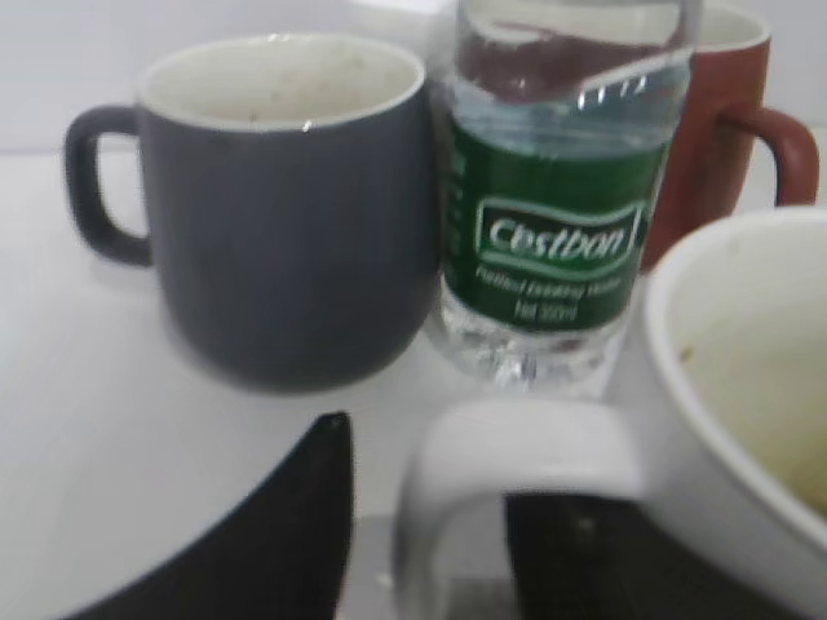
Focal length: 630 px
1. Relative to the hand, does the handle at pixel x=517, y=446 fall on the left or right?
Right.
